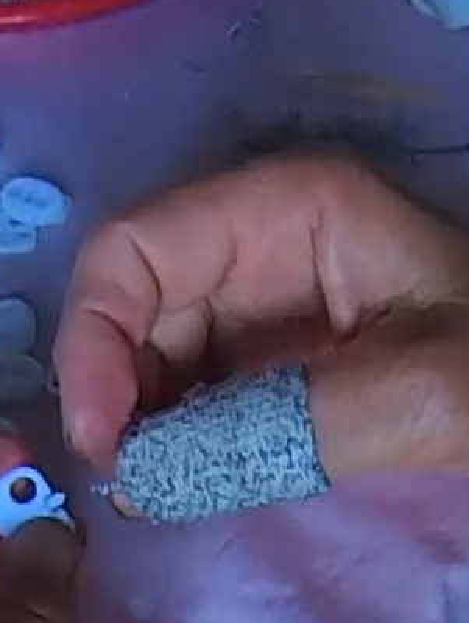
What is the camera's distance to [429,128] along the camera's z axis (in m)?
0.376

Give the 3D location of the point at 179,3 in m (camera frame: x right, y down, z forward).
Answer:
(-0.022, -0.120, 0.431)

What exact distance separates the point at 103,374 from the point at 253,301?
41mm

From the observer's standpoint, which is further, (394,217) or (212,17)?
(212,17)

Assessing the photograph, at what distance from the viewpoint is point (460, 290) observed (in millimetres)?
207

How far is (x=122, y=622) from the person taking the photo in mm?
232

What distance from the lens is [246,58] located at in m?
0.418

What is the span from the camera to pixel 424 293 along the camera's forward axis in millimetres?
208

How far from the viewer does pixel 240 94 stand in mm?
398

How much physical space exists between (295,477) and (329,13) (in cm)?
29.9

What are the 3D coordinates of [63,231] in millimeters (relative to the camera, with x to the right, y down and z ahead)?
(-56, -25, 343)

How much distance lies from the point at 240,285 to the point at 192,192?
0.022 metres

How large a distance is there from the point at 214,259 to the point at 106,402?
1.44 inches

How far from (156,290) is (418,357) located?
0.053 m

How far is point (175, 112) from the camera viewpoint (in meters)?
0.391

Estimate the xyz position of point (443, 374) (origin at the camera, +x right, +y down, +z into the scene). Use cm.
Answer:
(3.8, 1.2, 19.2)

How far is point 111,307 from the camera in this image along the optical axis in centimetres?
20.2

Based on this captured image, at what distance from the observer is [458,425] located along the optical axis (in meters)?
0.193

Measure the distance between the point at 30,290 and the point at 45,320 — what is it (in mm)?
14
